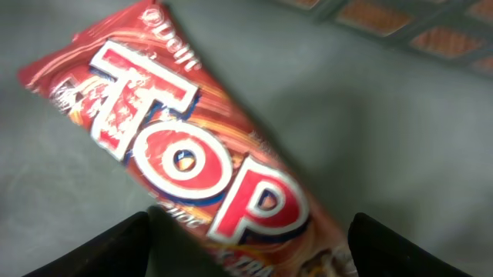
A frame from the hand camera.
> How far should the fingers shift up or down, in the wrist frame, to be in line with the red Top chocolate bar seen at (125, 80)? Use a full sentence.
The up/down move of the end effector in its own frame that lines it up with the red Top chocolate bar seen at (125, 80) is 5 centimetres up.
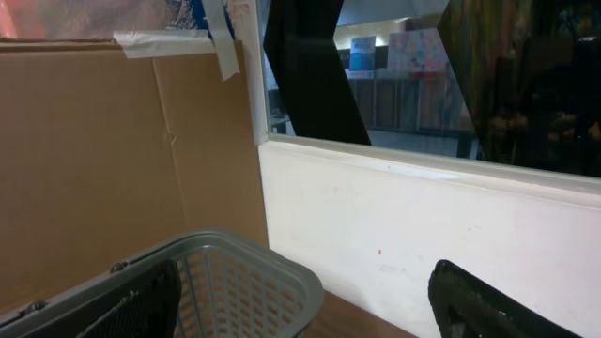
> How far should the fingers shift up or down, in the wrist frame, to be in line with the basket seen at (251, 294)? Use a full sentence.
The up/down move of the end effector in its own frame that lines it up with the basket seen at (251, 294) is 33 centimetres down.
